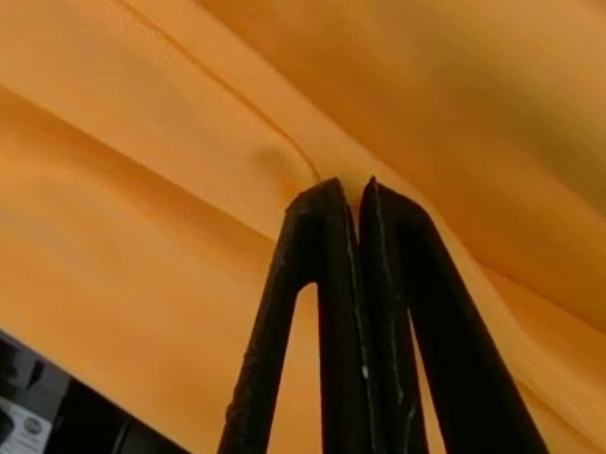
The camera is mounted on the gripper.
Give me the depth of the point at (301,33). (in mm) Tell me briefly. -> The depth is 145 mm.
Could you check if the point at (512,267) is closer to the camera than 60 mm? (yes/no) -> no
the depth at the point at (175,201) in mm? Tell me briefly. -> It's 148 mm away.
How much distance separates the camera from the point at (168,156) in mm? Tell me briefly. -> It's roughly 144 mm from the lens.
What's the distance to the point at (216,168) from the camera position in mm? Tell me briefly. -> Depth: 142 mm.
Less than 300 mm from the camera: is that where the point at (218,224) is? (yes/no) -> yes
